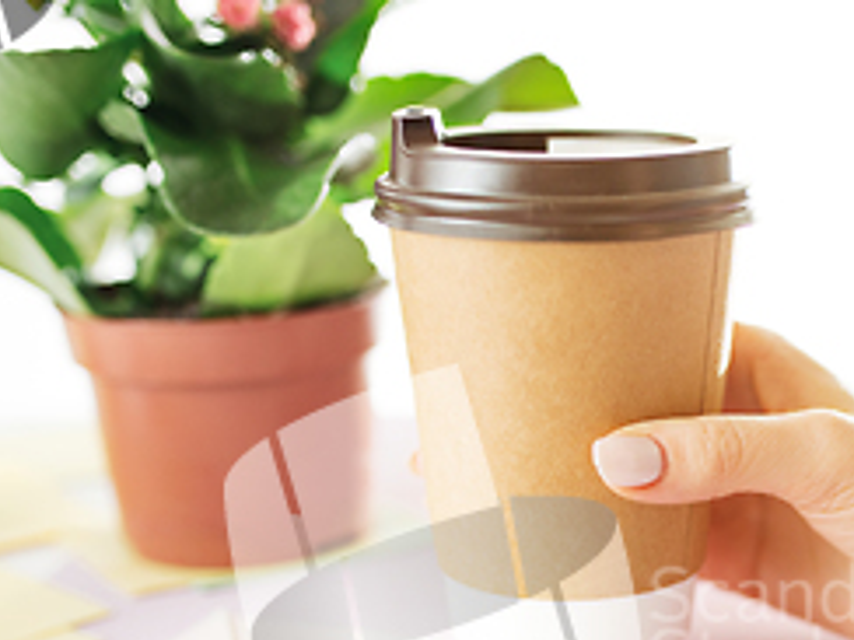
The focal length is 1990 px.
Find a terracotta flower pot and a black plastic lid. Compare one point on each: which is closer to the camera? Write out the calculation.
Terracotta flower pot: at (218, 414), depth ~ 61.0 cm
Black plastic lid: at (554, 183), depth ~ 47.8 cm
Comparison: 47.8 < 61.0
Closer: black plastic lid
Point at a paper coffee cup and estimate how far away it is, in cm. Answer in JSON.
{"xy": [558, 340], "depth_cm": 49.8}
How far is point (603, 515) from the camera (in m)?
0.522
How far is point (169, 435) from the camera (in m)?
0.614
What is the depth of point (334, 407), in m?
0.628
